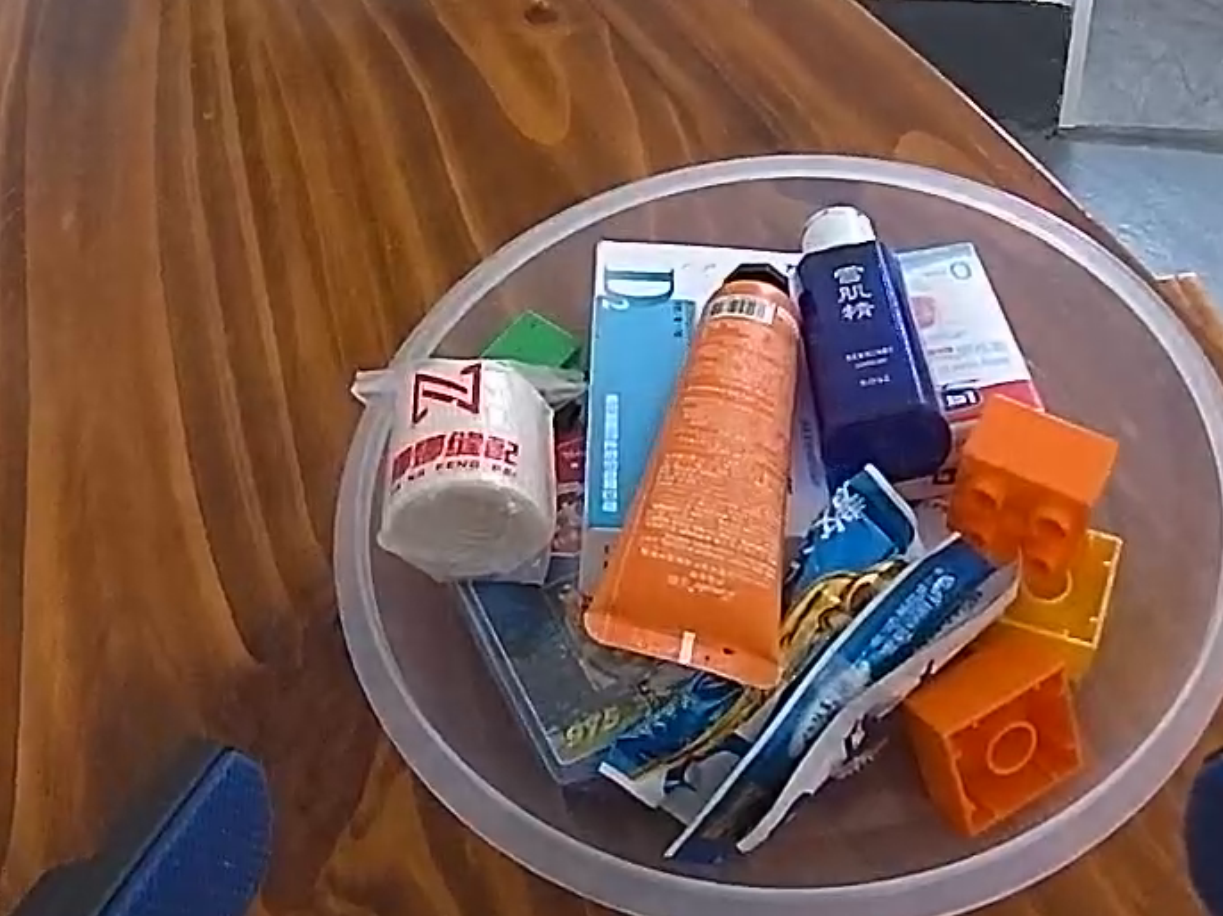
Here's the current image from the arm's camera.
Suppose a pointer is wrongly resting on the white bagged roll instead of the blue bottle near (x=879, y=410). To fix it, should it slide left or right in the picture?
right
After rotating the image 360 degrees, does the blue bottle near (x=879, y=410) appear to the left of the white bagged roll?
no
